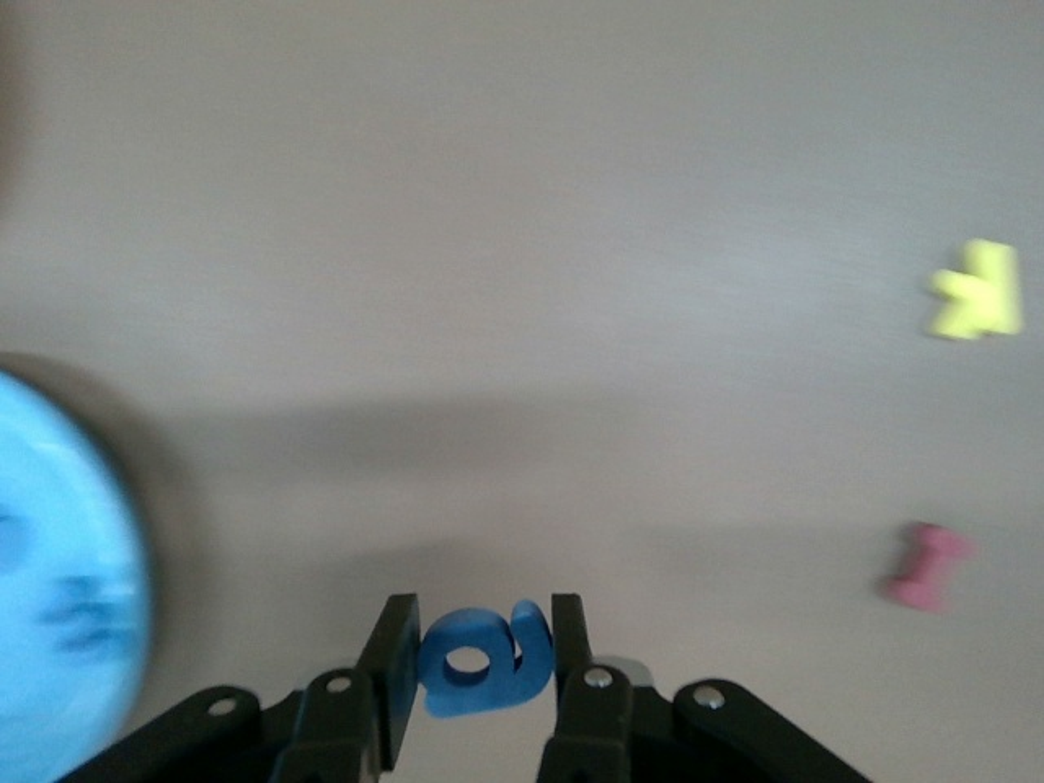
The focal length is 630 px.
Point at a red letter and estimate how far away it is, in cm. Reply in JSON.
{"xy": [924, 568], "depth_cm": 24.2}
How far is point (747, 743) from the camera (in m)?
0.10
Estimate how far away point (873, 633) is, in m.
0.24
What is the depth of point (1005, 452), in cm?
23.7
